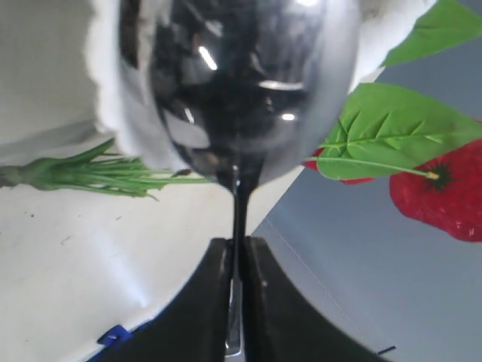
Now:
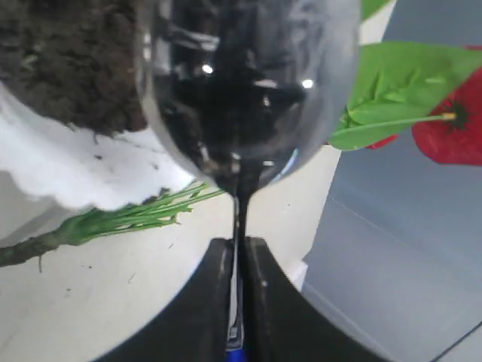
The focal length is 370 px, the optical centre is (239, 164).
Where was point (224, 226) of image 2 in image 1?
[175, 213]
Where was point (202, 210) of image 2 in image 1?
[164, 190]
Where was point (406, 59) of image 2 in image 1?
[415, 111]
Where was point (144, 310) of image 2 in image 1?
[66, 276]
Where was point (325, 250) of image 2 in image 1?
hidden
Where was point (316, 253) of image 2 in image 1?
hidden
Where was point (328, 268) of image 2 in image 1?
hidden
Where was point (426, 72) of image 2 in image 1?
[429, 128]
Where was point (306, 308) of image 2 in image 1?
on the gripper
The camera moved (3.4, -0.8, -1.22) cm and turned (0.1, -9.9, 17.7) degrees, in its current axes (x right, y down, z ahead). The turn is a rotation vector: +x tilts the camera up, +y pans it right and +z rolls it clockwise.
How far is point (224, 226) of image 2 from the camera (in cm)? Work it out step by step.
Same point in image 1: (175, 213)
Lens distortion: small
Without the rotation = (175, 213) rotated by (-0.1, 9.9, -17.7) degrees = (256, 220)
Shift in x = 256 − 224 = 32 px
Pixels from centre = 256 − 239 = 17 px
Depth = (focal length × move right − pixels from centre × move ahead) ÷ shift = (370 × 3.4 − 17 × (-1.22)) ÷ 32 = (1258 − (-20.74)) ÷ 32 = 1278.74 ÷ 32 = 40.0 cm
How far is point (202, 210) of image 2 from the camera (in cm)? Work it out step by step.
Same point in image 1: (164, 190)
Lens distortion: small
Without the rotation = (164, 190) rotated by (-0.1, 9.9, -17.7) degrees = (239, 202)
Shift in x = 239 − 202 = 37 px
Pixels from centre = 239 − 239 = 0 px
Depth = (focal length × move right − pixels from centre × move ahead) ÷ shift = (370 × 3.4 − 0 × (-1.22)) ÷ 37 = (1258 − 0) ÷ 37 = 1258 ÷ 37 = 34.0 cm
